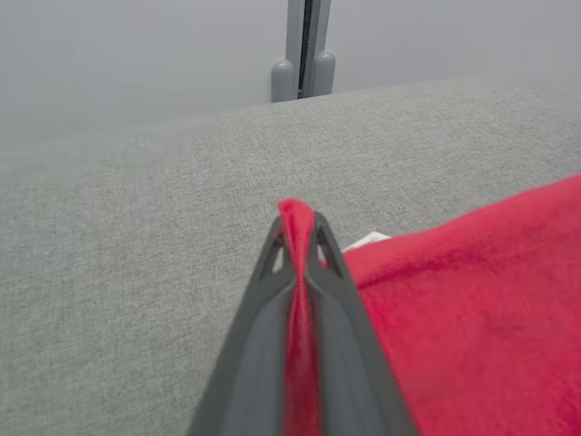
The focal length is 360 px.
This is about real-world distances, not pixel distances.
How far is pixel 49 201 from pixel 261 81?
44.5 cm

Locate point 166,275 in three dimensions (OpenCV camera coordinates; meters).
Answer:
(-0.060, 0.028, 0.173)

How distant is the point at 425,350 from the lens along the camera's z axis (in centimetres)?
14.0

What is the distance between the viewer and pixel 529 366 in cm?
13.9

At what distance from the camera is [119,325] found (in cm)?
15.5

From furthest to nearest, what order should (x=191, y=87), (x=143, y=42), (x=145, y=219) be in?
(x=191, y=87) > (x=143, y=42) > (x=145, y=219)

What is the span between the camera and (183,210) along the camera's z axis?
0.203 m

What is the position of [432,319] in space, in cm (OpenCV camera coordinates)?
(6.3, 4.4, 14.9)

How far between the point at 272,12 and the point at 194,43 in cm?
12.2

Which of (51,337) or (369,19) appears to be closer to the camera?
(51,337)

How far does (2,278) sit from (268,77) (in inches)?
19.69

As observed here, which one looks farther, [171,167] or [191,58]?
[191,58]

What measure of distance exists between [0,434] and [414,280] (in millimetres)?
177

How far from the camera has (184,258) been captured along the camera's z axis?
0.179m

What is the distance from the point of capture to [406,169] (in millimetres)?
228

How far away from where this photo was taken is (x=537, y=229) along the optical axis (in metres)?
0.182

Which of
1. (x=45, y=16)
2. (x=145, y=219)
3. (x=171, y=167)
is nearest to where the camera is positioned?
(x=145, y=219)

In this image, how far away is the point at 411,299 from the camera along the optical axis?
0.154 m

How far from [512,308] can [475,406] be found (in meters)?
0.053

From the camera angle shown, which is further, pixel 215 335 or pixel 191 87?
pixel 191 87

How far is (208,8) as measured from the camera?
481 millimetres

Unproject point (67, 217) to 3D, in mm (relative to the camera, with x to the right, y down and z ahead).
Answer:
(-124, 0, 199)

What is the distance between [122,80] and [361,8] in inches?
15.34
